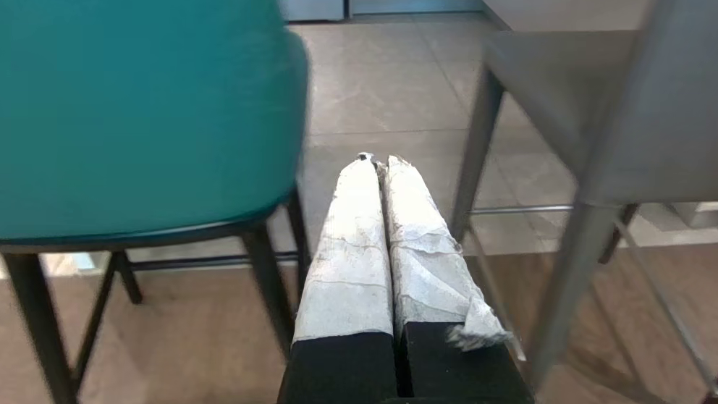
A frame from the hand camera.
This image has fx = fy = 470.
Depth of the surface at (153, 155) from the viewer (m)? 0.368m
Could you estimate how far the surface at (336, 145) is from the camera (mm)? 1570mm
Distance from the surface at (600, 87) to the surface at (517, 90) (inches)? 4.1in
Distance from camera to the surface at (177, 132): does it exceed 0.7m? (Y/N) N
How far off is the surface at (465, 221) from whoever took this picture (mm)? 1047mm
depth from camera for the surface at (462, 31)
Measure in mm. 2387mm
